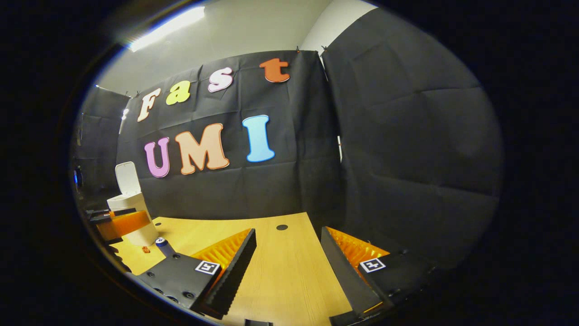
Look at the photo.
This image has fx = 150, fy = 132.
From where the picture was taken, pixel 163,144 is about 0.76 m away.
Relative to the camera, pixel 260,201 sits at a depth of 0.86 m.
Along the camera's viewing axis, pixel 166,130 is 0.75 m out.
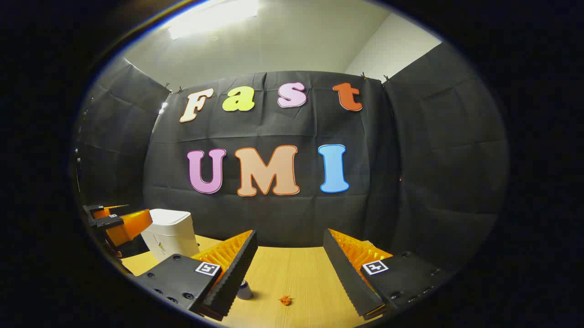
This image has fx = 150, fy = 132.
From where the picture was taken, pixel 311,187 is about 0.81 m away.
Relative to the camera, the bin at 170,237 sits at a depth of 0.31 m.
Along the camera's viewing axis, pixel 167,192 is 0.78 m out.
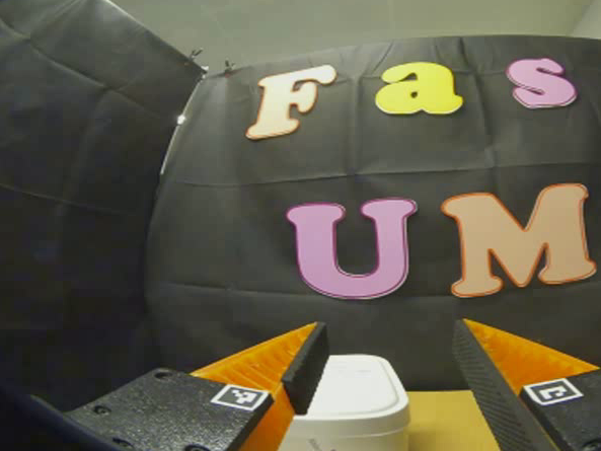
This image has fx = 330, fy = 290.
From where the picture was taken, pixel 436,241 is about 0.64 m away.
Relative to the camera, the white bin at 352,420 sits at a depth of 0.26 m.
Along the camera's viewing axis, pixel 590,66 is 0.52 m out.
